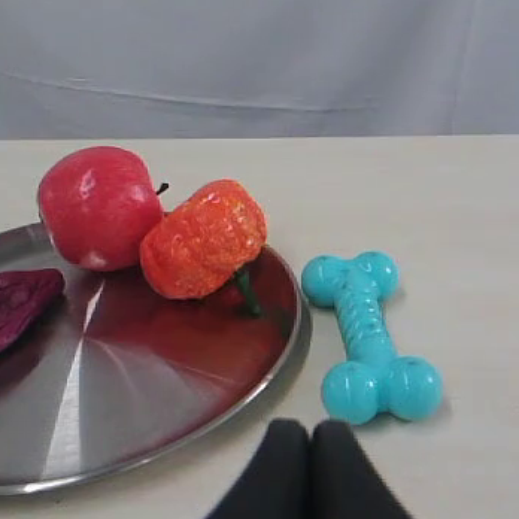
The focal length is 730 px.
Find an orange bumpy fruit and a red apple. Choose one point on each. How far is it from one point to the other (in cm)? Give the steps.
Orange bumpy fruit: pixel (203, 239), depth ~ 43.7 cm
Red apple: pixel (97, 208), depth ~ 46.1 cm
Gap across the image ~ 7.2 cm
Depth gap = 46.1 - 43.7 = 2.4 cm
Total distance = sqrt(gap across the image**2 + depth gap**2) = sqrt(7.2**2 + 2.4**2) = 7.6 cm
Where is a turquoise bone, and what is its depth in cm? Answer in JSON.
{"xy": [369, 339], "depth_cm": 38.8}
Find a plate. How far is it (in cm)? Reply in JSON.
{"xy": [55, 430], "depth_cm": 37.9}
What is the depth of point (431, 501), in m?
0.331
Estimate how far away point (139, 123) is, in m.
1.068
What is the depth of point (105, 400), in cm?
39.7
